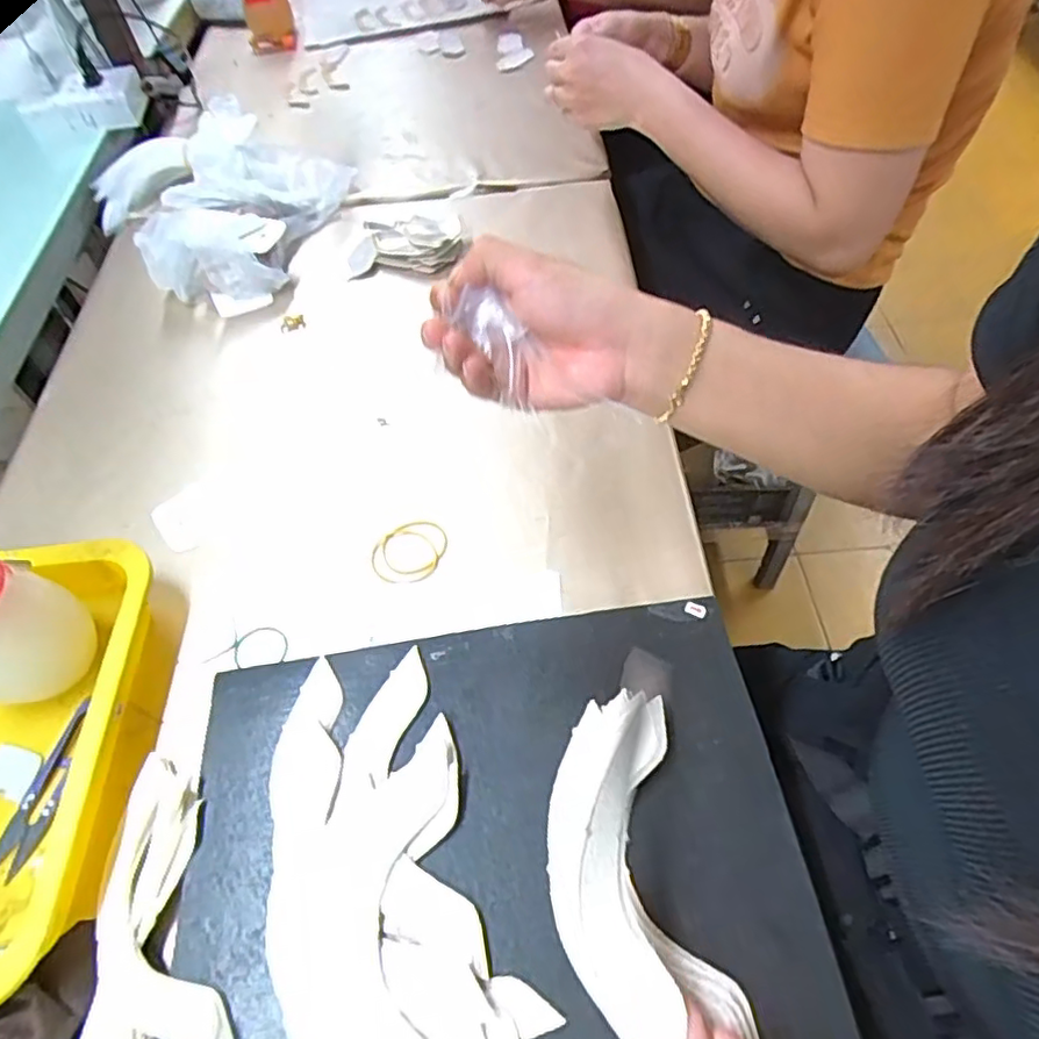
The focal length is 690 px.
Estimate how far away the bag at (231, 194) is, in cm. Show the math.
Edge pixels: (253, 118), (158, 287)
True span ≈ 19.3 cm
Span in the image = √((253 − 158)² + (287 − 118)²) = 194 px
Depth = focal length × true span / span in the image = 690 × 19.3 / 194 = 68.6 cm
